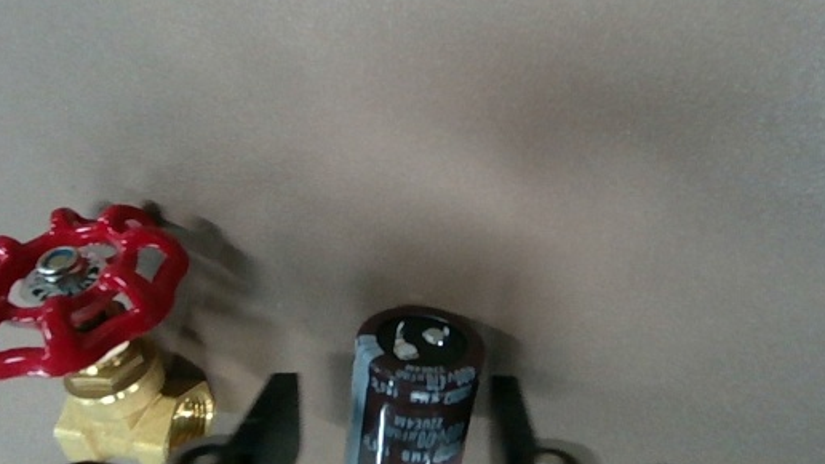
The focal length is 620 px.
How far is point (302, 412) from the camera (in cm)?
17.8
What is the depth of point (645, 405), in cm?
15.4
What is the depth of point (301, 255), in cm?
16.0
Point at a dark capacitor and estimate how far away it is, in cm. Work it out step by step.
Pixel: (416, 421)
Edges: (351, 413), (467, 427)
Size in the image = √((467 − 351)² + (427 − 413)²) = 117 px
Real size ≈ 2.7 cm
Distance = focal length × real size / size in the image = 620 × 2.7 / 117 = 14.3 cm
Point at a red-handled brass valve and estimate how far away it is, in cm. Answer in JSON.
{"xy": [82, 340], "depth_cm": 13.0}
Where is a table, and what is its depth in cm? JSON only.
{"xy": [555, 44], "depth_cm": 13.1}
